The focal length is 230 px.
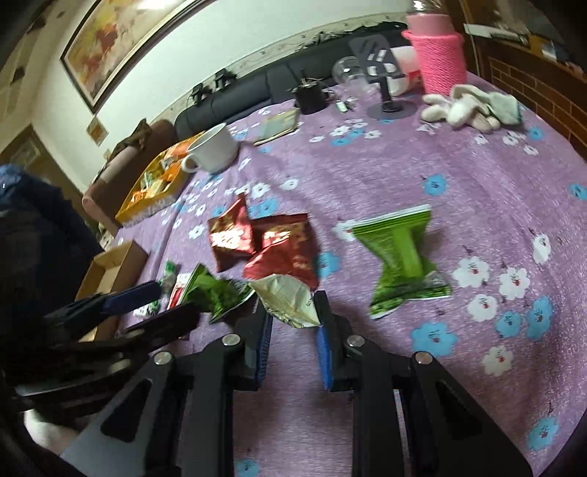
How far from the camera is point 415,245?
112 millimetres

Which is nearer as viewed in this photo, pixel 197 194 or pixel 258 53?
pixel 197 194

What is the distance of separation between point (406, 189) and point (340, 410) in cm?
17.2

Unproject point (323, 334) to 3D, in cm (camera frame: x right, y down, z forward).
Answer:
(1.3, 3.7, 8.4)

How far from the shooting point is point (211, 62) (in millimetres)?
1157

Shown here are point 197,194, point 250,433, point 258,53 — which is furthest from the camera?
point 258,53

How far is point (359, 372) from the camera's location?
65 mm

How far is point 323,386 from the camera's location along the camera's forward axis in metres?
0.110

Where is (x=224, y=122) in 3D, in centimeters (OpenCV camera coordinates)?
(-43.7, -78.1, 128.1)

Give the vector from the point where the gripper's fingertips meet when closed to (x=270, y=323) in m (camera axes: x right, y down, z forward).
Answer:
(-0.010, 0.001, -0.031)

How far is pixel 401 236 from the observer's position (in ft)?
0.378

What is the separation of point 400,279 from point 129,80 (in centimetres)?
227.0

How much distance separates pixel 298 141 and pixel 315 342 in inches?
10.99

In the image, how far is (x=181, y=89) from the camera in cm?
130.7

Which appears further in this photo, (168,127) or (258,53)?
(168,127)

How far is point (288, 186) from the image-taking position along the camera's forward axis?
24.0 cm

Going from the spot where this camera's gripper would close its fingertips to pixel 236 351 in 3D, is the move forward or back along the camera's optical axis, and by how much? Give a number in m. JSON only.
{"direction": "back", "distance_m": 0.057}

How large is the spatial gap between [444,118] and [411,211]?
19.8 centimetres

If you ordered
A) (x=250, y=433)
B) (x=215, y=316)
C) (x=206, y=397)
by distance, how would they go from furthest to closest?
1. (x=215, y=316)
2. (x=250, y=433)
3. (x=206, y=397)

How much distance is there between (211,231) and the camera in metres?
0.189

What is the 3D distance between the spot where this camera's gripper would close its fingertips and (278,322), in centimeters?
3.0

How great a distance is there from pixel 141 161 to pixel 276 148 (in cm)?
140.8

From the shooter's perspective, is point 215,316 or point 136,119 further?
point 136,119

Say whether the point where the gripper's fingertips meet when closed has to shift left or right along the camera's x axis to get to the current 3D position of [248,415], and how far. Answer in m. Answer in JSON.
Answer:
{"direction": "left", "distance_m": 0.029}

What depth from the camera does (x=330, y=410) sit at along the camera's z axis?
0.099 meters

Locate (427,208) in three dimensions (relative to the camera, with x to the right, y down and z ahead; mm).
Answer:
(84, -20, 120)

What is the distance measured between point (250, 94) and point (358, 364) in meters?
1.461
